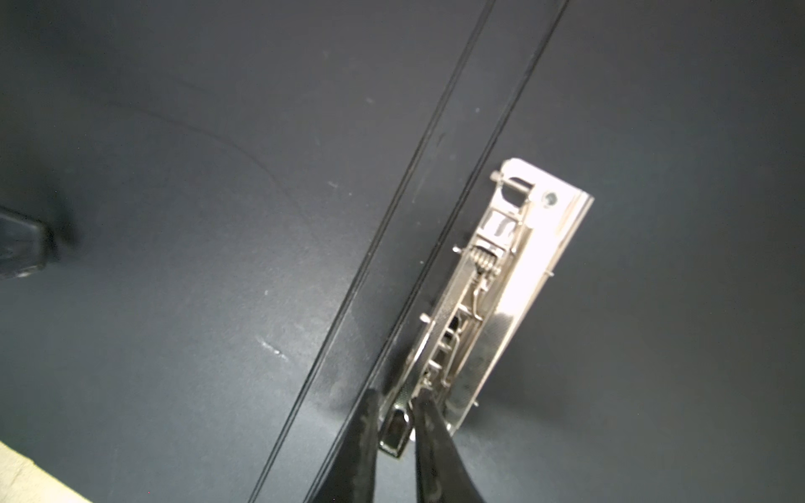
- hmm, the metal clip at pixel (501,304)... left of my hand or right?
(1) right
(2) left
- (1) right
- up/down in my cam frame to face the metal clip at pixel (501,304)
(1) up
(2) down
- (1) up
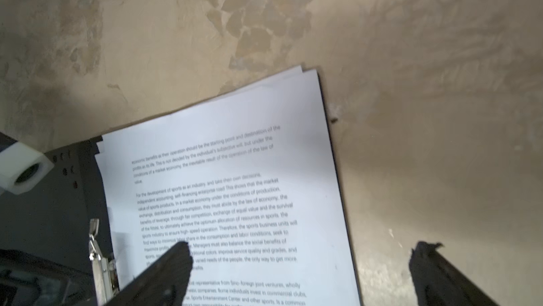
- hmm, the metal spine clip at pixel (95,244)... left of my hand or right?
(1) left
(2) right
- (1) left
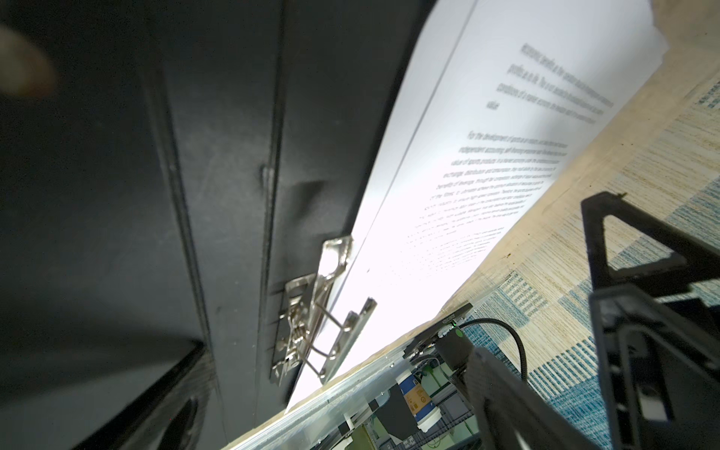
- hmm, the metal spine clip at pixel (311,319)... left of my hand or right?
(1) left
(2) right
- (1) left
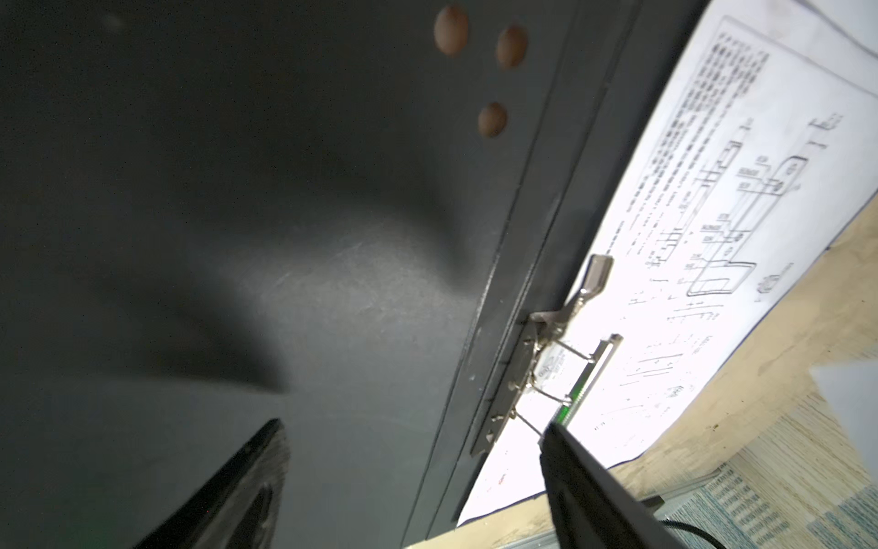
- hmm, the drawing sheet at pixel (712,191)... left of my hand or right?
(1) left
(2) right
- (2) right
